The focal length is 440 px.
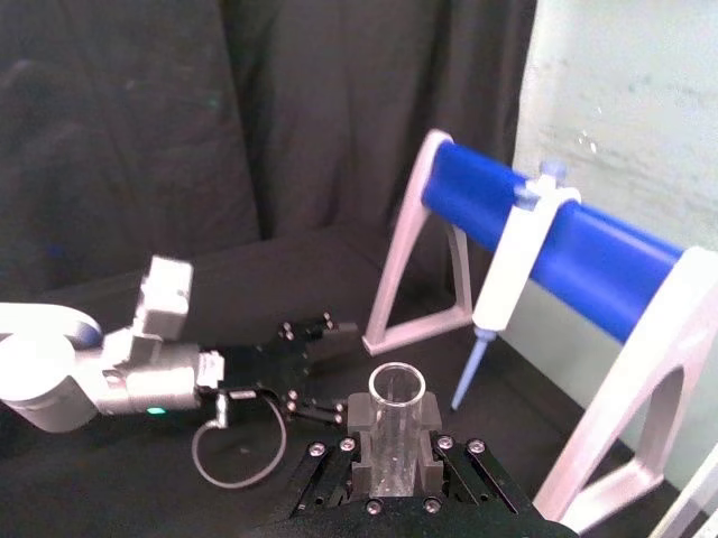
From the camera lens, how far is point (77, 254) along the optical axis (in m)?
0.704

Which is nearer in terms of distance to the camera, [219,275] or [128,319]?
[128,319]

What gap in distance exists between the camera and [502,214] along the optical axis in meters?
0.384

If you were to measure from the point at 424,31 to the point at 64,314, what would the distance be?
0.648 m

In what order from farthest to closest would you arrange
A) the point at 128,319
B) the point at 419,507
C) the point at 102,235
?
the point at 102,235 → the point at 128,319 → the point at 419,507

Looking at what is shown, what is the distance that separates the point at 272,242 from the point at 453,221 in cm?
45.6

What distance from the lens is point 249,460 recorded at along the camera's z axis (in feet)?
1.460

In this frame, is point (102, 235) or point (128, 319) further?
point (102, 235)

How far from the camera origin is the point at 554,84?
750 mm

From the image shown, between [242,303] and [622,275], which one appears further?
[242,303]

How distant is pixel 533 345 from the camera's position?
97.6 centimetres

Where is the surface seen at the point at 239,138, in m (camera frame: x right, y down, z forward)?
(-0.189, -0.210, 0.702)

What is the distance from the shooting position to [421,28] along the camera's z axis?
70.5cm

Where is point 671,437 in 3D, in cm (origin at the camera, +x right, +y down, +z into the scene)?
(26.1, 14.0, 36.5)

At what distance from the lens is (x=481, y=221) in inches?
15.94

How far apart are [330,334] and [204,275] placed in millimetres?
372

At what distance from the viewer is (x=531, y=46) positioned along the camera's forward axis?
29.94 inches

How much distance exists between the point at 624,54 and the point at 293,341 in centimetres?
63.1

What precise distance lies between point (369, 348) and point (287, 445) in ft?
0.545

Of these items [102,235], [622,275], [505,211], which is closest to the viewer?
[622,275]

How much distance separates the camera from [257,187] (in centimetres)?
77.9

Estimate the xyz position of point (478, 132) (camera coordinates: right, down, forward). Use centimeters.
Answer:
(21.6, -24.7, 79.1)

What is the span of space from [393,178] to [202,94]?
367mm
